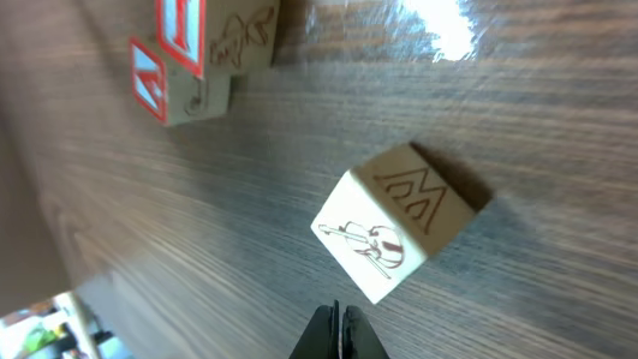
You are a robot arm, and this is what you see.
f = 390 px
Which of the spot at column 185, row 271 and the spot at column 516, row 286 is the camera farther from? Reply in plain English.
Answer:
The spot at column 185, row 271 is the more distant one.
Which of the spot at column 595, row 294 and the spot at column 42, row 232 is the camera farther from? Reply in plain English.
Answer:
The more distant is the spot at column 42, row 232.
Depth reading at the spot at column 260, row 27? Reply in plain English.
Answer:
Depth: 13.7 cm.
